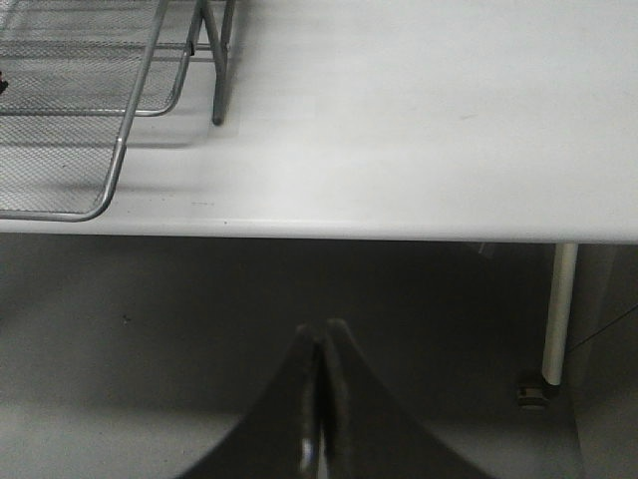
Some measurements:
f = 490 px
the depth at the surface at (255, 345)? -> about 113.3 cm
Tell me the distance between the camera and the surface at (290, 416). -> about 7.5 cm
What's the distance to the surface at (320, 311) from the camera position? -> about 115.7 cm
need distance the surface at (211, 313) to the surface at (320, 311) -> about 26.0 cm
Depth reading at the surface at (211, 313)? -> about 117.3 cm
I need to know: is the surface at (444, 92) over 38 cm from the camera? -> yes
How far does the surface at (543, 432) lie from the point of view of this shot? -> about 100.2 cm
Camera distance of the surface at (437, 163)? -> about 45.4 cm
